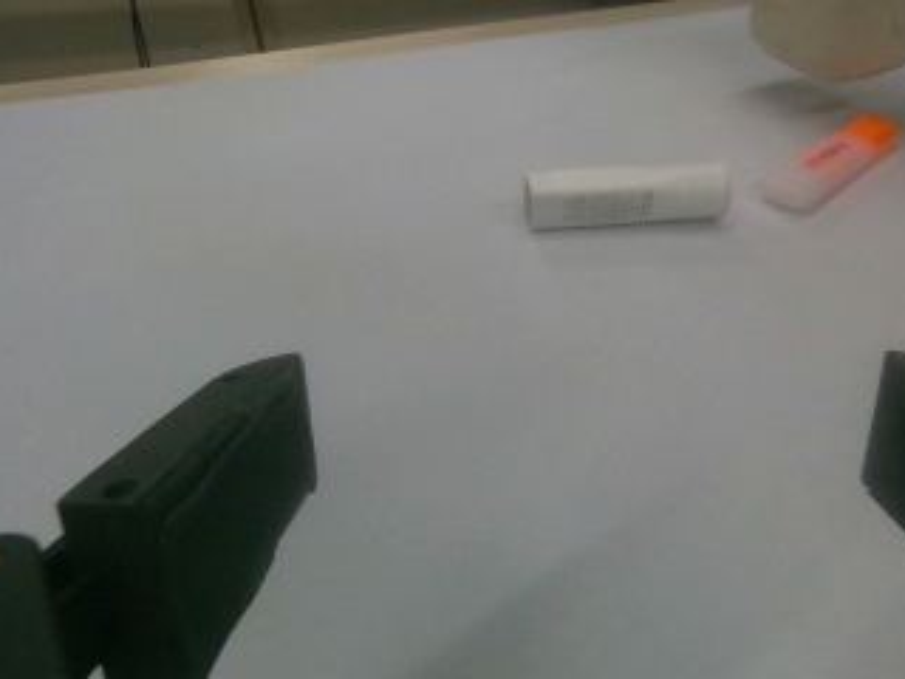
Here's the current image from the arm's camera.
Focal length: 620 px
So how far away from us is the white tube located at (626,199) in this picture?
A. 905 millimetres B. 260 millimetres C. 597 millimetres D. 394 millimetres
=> B
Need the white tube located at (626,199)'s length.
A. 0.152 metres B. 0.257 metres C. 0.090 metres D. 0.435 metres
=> C
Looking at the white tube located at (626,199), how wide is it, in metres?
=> 0.024 metres
